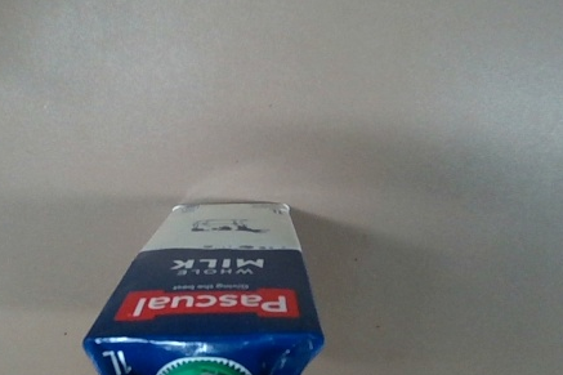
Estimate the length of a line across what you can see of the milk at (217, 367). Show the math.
Actual size ≈ 6.0 cm
Edge pixels: (95, 367), (304, 367)
Apparent size = 304 - 95 = 209 px
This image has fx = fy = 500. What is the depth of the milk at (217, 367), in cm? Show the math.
Depth = focal length × actual size / apparent size = 500 × 6.0 / 209 = 14.4 cm
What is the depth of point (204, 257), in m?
0.213
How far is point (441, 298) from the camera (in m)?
0.337
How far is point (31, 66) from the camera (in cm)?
30.8
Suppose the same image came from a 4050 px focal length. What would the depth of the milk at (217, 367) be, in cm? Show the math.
Depth = focal length × actual size / apparent size = 4050 × 6.0 / 209 = 116.3 cm
